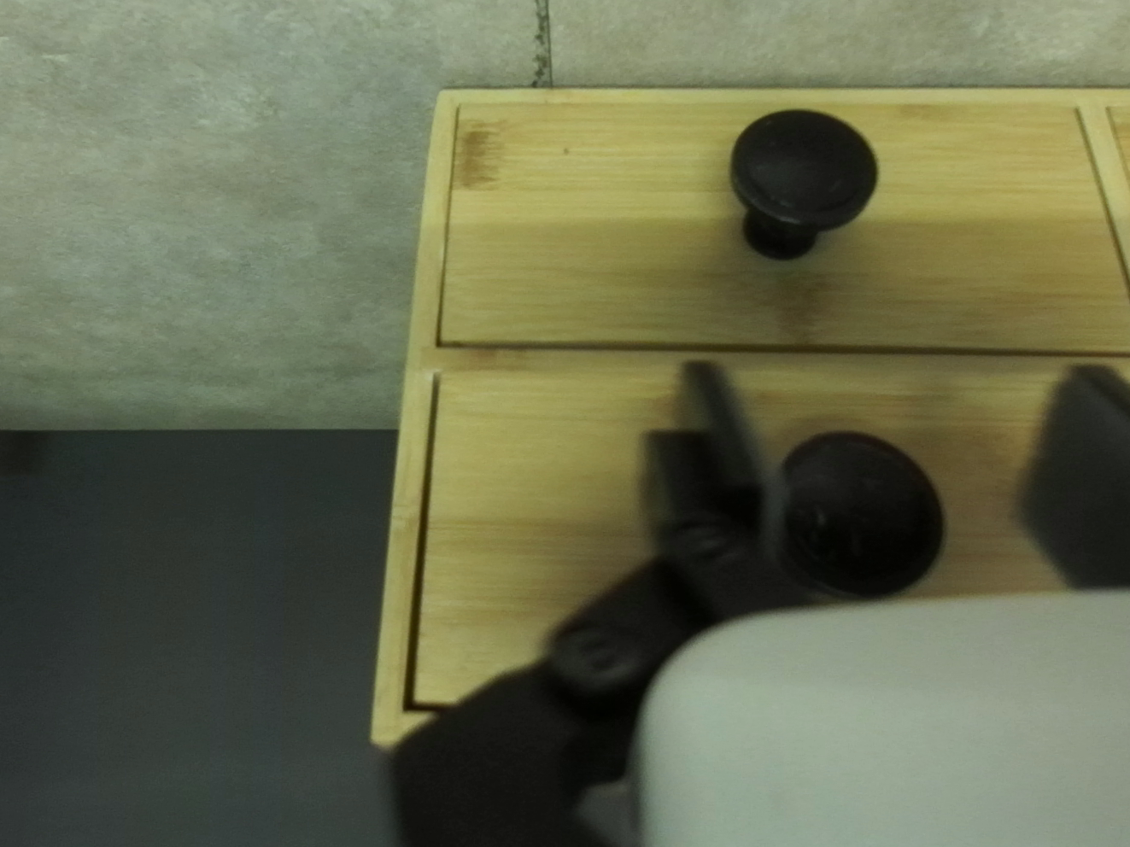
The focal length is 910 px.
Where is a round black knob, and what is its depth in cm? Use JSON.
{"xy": [805, 160], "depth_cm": 17.5}
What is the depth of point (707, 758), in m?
0.070
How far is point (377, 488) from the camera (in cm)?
46.9
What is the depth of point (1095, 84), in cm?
23.2
